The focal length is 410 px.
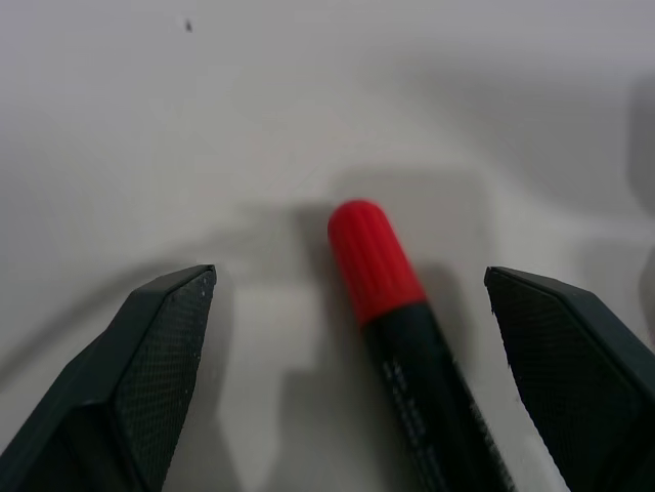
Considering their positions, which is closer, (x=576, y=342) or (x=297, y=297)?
(x=576, y=342)

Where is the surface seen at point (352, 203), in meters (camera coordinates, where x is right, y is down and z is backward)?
(0.007, -0.011, -0.103)

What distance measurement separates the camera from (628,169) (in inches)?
4.84

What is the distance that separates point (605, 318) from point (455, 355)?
41mm

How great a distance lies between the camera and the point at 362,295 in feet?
0.310

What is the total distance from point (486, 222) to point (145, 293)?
9.2cm

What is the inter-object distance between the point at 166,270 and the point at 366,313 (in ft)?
0.173

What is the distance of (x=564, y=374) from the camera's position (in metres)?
0.070

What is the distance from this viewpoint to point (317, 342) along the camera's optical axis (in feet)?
0.331

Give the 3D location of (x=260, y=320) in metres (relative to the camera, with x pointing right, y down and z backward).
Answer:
(-0.017, 0.019, -0.101)

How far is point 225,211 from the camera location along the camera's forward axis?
10.9 cm

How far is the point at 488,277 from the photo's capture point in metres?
0.098

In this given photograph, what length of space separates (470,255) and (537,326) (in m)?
0.037

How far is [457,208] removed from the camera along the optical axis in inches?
4.60

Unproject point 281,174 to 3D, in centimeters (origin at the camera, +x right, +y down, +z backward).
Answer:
(-1.3, -2.1, -11.3)

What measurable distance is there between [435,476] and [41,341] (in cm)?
9.4

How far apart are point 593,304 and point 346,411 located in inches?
2.27

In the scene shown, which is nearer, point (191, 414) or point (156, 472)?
point (156, 472)

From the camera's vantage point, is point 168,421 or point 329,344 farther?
point 329,344

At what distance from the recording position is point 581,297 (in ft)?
0.240

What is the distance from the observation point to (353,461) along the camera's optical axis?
0.092 m
